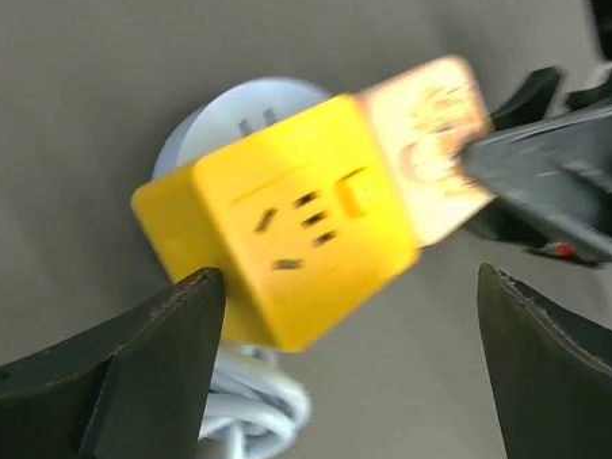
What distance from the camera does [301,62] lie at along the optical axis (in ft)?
0.845

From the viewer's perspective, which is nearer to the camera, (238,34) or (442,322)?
(238,34)

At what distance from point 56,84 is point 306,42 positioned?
0.382 ft

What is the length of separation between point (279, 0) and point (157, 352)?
0.204 metres

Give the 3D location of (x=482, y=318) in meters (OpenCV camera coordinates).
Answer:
(0.048, 0.024, 0.142)

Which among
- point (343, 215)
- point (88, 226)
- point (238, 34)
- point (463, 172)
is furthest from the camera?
point (238, 34)

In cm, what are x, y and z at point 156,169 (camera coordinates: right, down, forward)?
(-5.8, -2.4, 21.2)

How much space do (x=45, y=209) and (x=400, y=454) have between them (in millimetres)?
197

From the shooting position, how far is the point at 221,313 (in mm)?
148

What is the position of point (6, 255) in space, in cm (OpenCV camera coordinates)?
(-10.3, 0.9, 19.0)

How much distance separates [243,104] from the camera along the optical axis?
0.197 m

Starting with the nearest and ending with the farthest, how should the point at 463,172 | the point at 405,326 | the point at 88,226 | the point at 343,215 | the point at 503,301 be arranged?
the point at 503,301 → the point at 343,215 → the point at 463,172 → the point at 88,226 → the point at 405,326

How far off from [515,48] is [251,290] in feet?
0.949

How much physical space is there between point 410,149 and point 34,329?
0.145 metres

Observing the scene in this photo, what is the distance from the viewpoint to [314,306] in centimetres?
15.0

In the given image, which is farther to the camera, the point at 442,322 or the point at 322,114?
the point at 442,322

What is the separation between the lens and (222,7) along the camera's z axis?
239mm

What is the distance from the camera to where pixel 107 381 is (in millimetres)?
83

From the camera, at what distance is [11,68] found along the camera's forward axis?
196 millimetres

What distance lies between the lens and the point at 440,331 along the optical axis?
0.285 m

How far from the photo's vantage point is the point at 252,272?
0.465 ft

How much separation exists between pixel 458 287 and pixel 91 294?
19.0 centimetres
